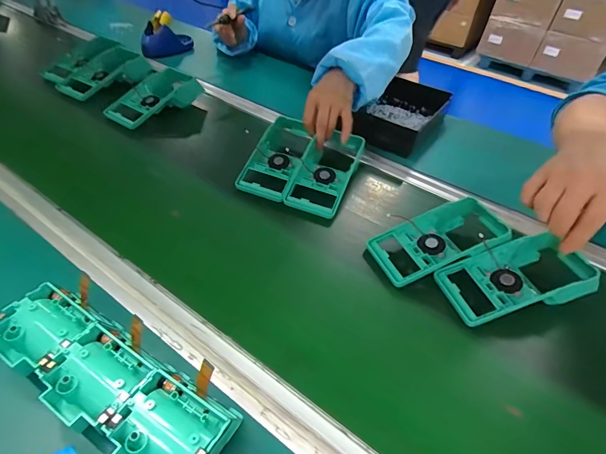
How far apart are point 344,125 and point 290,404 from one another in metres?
0.417

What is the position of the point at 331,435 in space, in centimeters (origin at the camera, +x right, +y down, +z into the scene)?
(2.4, 17.7, 31.0)

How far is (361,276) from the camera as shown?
758 mm

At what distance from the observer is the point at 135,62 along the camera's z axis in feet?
2.446

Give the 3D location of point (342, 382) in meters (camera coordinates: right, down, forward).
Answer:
(0.084, 0.332, 0.777)

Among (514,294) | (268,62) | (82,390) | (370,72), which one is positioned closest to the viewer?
(82,390)

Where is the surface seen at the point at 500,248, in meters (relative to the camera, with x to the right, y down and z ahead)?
(0.251, 0.027, 0.463)

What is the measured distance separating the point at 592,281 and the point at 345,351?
0.477 meters

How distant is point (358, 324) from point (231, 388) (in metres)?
0.485

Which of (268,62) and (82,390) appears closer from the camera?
(82,390)

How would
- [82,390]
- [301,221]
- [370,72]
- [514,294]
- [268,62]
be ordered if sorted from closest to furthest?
[82,390]
[514,294]
[370,72]
[301,221]
[268,62]

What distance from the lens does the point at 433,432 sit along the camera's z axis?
758 millimetres

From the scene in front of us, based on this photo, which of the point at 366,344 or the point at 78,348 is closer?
the point at 78,348

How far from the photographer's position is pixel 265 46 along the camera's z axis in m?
1.003

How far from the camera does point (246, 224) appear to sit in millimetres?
679

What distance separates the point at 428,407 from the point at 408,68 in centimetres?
167.9

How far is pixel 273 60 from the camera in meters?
1.008

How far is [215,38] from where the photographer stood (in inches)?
37.12

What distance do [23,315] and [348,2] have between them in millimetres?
856

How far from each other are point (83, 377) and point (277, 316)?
48.8cm

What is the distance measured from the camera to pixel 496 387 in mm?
758

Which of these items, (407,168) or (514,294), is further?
(407,168)

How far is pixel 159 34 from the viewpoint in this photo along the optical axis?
899mm
